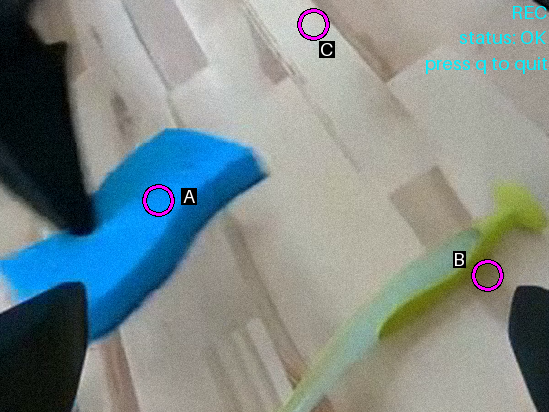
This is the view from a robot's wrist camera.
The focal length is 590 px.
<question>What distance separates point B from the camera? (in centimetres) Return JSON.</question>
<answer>{"answer_cm": 28.4}</answer>
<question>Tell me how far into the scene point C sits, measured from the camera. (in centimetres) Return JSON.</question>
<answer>{"answer_cm": 42.8}</answer>
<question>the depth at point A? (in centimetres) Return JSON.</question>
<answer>{"answer_cm": 23.4}</answer>
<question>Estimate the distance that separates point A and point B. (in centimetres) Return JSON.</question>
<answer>{"answer_cm": 16.0}</answer>
